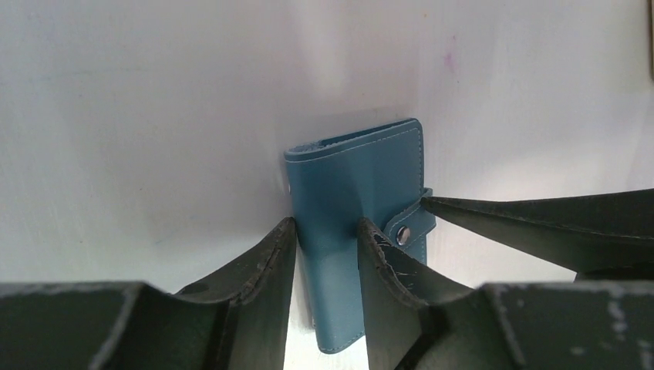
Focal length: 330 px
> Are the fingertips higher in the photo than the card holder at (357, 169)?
No.
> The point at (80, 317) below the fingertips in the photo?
Yes.
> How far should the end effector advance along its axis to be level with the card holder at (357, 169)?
1.7 centimetres.
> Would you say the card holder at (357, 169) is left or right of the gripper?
Right.
